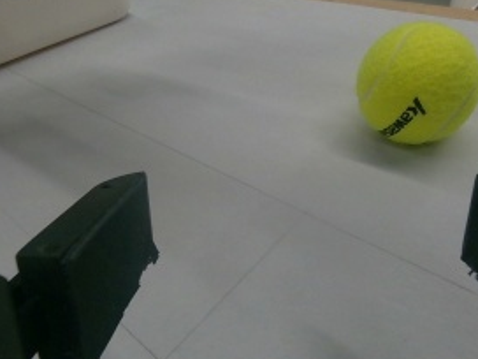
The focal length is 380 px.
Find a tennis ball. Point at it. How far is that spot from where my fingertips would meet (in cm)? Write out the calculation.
Where the fingertips would meet: at (302, 196), depth ≈ 11.2 cm
Tennis ball: at (419, 87), depth ≈ 18.8 cm
Ahead = object depth − fingertip depth = 18.8 − 11.2 = 7.6 cm
Right of the fingertips ≈ 6.4 cm
Down from the fingertips ≈ -4.9 cm
Total distance = √(ahead² + right² + down²) = √(7.6² + 6.4² + (-4.9)²) = 11.1 cm
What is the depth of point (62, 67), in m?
0.363
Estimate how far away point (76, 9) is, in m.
0.404
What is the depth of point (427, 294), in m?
0.153
